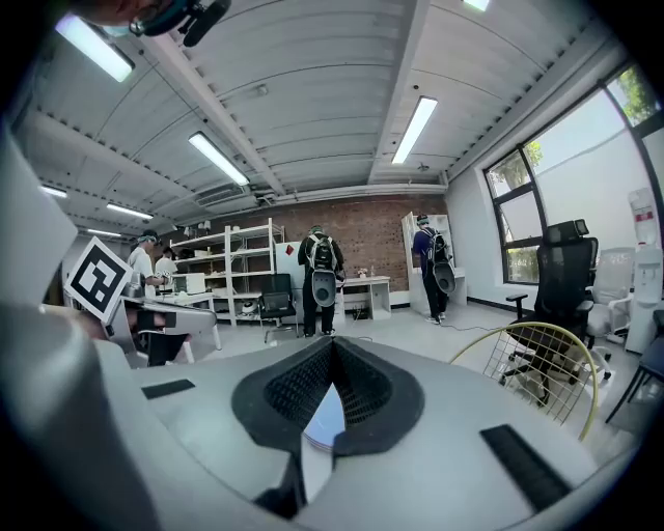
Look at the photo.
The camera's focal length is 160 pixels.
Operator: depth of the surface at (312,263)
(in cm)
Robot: 192.7 cm
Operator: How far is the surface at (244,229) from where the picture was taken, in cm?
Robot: 269.7 cm
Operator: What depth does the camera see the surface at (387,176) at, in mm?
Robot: 3055 mm
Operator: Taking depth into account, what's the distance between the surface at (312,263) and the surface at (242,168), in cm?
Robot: 210.7 cm
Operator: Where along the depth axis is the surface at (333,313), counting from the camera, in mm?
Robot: 2122 mm
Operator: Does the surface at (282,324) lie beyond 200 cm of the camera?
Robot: Yes
